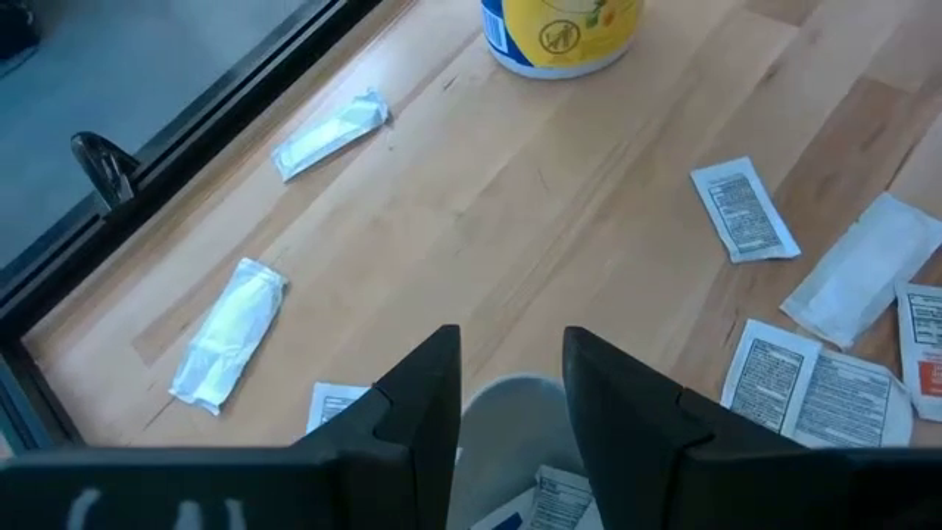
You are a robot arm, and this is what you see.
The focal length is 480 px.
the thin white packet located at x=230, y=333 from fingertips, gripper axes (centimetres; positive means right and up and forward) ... -15.6, -7.7, 15.5
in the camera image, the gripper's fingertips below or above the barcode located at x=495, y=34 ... below
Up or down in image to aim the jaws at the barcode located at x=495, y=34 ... up
